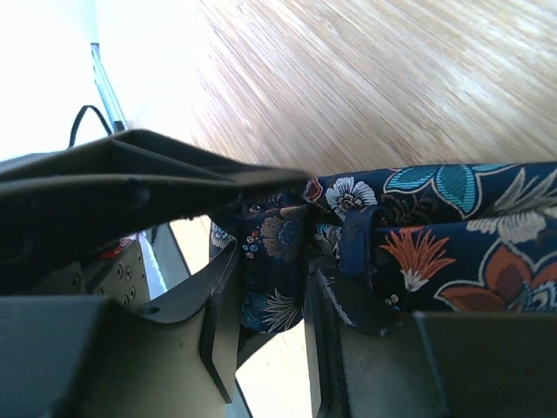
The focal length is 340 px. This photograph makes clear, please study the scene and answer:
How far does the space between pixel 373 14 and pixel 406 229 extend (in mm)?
70

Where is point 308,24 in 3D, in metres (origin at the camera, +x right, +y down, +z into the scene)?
(0.011, -0.073, 0.134)

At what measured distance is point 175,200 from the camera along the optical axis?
0.341ft

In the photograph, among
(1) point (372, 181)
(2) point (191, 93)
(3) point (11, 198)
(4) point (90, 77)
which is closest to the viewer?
(3) point (11, 198)

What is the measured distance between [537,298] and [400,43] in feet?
0.255

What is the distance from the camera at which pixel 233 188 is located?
0.388 ft

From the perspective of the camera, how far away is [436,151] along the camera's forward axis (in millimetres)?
100

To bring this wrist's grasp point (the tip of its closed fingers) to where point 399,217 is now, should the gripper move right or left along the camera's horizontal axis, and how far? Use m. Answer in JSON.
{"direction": "right", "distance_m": 0.039}

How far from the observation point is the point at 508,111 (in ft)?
0.268

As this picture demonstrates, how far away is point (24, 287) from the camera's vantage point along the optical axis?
0.068m

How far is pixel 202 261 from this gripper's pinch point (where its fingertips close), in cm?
18.3

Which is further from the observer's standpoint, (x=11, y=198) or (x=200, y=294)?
(x=200, y=294)

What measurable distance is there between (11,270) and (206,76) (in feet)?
0.618

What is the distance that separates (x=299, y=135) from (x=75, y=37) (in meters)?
0.624

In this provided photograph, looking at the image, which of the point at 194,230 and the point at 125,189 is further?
the point at 194,230

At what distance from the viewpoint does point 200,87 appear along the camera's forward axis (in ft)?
0.776

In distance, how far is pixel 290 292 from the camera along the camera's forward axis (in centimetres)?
12.6

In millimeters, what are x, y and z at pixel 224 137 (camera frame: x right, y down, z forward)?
(-36, -46, 221)

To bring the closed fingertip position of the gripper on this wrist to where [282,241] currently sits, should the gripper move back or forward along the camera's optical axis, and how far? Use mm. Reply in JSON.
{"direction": "back", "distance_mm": 26}

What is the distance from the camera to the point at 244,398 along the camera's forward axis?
11.58 inches

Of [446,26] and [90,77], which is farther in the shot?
[90,77]

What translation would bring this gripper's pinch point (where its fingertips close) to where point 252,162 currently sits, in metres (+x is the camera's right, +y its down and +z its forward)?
(-0.013, -0.044, 0.046)

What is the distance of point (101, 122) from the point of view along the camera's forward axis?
527mm

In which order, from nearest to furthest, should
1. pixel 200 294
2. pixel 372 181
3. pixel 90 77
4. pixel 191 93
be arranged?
pixel 200 294 < pixel 372 181 < pixel 191 93 < pixel 90 77

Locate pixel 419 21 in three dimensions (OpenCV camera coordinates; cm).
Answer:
(4.0, -5.3, 9.6)

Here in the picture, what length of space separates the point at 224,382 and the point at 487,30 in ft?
0.342

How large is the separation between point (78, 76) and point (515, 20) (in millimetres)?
738
